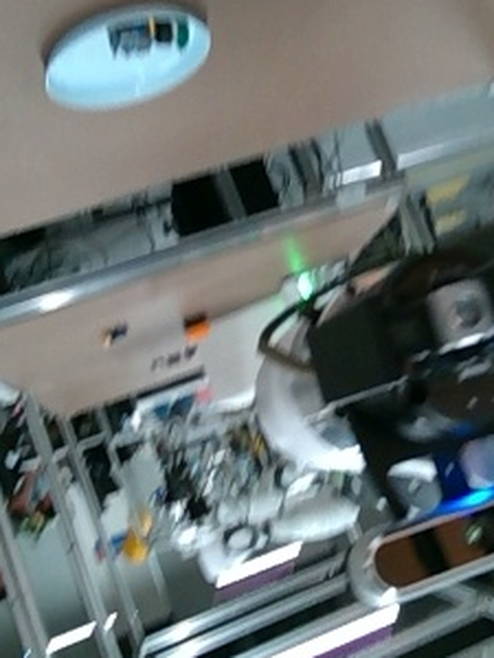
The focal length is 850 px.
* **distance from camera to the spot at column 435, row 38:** 1.208 meters
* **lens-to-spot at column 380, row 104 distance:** 1.414 meters
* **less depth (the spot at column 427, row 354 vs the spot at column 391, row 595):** the spot at column 427, row 354
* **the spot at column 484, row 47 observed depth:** 1.319 meters
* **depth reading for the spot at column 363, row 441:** 0.342 meters
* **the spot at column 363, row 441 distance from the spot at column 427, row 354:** 0.094 meters
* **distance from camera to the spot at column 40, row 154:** 1.140 meters
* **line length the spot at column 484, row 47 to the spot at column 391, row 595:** 1.185 meters
